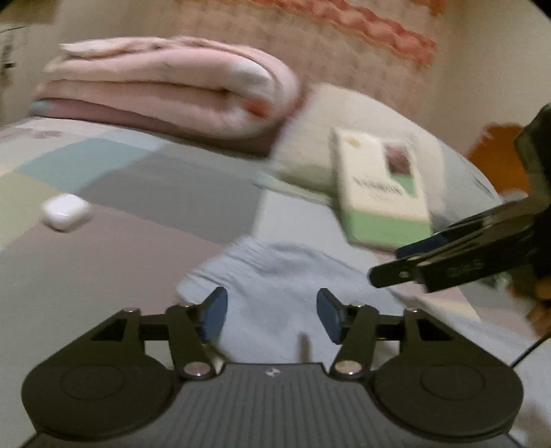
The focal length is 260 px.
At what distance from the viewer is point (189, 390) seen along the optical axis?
5.2cm

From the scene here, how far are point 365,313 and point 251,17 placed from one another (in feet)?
7.43

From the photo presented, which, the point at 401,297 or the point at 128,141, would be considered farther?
the point at 128,141

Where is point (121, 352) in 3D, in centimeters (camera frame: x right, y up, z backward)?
(-4.5, -3.6, -6.0)

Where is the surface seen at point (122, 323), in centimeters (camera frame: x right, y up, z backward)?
(-5.7, -3.5, -8.2)

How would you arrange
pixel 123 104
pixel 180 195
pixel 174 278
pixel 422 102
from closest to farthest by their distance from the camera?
pixel 174 278 < pixel 180 195 < pixel 123 104 < pixel 422 102

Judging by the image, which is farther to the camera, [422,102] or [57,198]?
[422,102]

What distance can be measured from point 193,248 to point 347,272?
0.536 feet

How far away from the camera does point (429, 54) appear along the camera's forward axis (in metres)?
1.54

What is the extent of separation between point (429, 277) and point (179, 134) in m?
0.61

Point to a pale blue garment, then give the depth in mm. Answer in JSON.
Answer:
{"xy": [282, 276], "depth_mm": 233}

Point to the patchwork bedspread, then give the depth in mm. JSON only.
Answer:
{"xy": [145, 192], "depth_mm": 305}

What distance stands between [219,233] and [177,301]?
0.11m

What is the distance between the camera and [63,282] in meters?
0.15

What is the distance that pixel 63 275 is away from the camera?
155 mm

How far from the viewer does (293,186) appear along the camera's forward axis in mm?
467

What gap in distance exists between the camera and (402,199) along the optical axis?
40.5cm

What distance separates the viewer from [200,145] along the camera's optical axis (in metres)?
0.56

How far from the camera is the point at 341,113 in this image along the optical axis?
19.68 inches
